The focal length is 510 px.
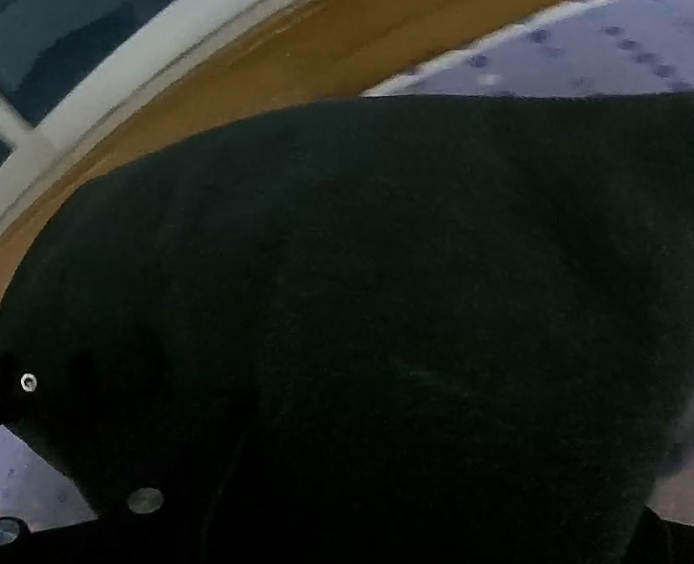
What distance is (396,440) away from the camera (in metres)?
0.10

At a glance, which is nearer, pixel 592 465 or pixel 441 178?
pixel 592 465

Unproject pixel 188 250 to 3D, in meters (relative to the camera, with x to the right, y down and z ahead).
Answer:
(-0.048, -0.009, 0.150)

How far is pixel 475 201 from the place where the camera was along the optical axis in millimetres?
122

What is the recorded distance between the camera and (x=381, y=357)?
10.9 centimetres

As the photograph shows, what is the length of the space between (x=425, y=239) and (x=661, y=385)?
0.06 meters

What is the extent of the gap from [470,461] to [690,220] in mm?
82

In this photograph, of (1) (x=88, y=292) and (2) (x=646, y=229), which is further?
(1) (x=88, y=292)

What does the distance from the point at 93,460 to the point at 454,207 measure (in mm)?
139

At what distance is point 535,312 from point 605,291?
0.02m

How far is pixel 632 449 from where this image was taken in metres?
0.09

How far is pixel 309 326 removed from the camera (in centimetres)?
11.8

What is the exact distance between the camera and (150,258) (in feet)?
0.52

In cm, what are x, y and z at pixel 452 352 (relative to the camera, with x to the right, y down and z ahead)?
(2.2, 1.5, 10.6)

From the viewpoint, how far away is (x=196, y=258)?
5.80 inches

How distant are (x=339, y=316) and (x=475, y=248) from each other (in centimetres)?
3.5

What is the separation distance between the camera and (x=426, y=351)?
0.11 metres

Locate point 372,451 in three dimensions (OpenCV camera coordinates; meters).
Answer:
(0.005, 0.035, 0.102)

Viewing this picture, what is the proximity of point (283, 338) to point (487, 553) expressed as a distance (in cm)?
6.6

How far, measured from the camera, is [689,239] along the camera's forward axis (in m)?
0.11

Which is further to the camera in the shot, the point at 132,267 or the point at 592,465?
the point at 132,267
